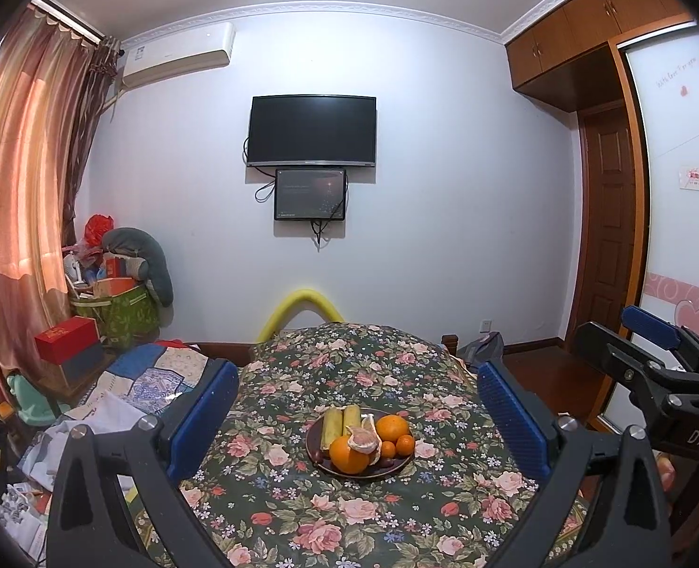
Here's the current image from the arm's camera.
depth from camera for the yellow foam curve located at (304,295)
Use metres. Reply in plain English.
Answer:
The depth at the yellow foam curve located at (304,295) is 1.68 m.
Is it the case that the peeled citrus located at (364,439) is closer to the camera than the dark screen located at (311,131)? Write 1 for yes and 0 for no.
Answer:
1
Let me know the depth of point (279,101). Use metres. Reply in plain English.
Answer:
Point (279,101) sits 1.38 m from the camera.
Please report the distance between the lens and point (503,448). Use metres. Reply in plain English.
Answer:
In camera coordinates, point (503,448) has a depth of 0.44 m.
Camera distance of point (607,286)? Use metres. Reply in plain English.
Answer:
Point (607,286) appears at a camera distance of 1.49 m.
